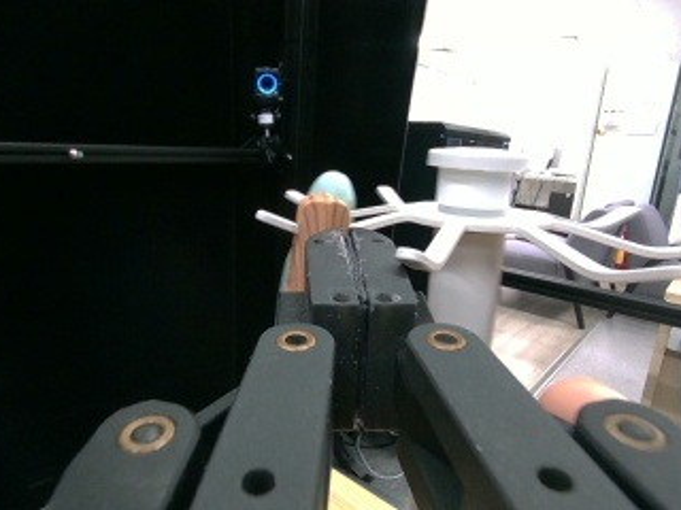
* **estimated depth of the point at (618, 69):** 408 cm
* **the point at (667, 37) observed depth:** 390 cm
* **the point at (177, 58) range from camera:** 111 cm
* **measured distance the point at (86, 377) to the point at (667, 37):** 481 cm
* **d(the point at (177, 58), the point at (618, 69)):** 423 cm
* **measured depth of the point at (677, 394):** 129 cm
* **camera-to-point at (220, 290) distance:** 136 cm
